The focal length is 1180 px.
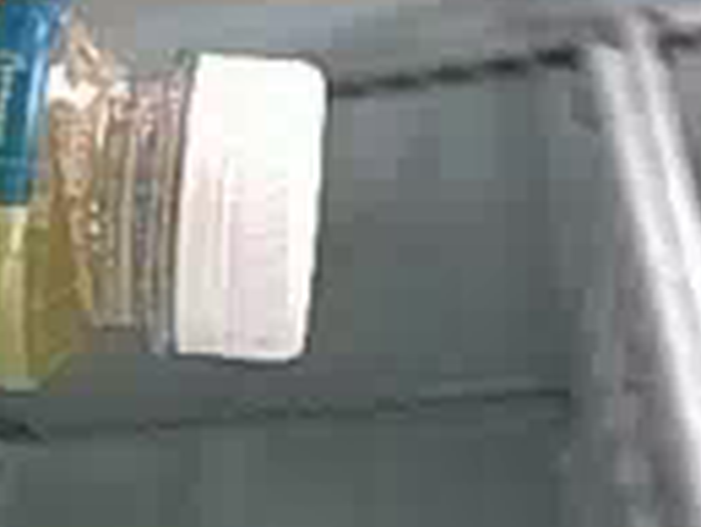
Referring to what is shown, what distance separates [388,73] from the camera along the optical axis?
0.324 metres

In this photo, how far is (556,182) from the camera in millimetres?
392

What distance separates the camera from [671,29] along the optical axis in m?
0.315

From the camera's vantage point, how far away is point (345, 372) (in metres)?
0.541

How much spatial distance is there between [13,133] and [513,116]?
0.244 metres

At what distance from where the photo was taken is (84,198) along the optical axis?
0.130 m

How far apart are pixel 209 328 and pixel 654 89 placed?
0.168 meters

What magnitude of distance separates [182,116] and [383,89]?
8.18 inches

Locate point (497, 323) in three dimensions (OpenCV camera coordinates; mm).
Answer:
(56, 23, 502)

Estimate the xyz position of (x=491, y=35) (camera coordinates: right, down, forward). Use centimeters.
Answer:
(3.5, -6.0, 31.3)

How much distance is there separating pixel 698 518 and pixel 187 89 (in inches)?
5.82

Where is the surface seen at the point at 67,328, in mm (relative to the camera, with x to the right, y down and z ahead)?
(-33, 8, 135)

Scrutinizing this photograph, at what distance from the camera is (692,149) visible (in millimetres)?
379

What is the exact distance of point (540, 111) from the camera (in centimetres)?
34.9

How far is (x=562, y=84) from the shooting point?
335 mm

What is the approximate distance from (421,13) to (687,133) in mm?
106

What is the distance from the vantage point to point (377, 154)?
365mm
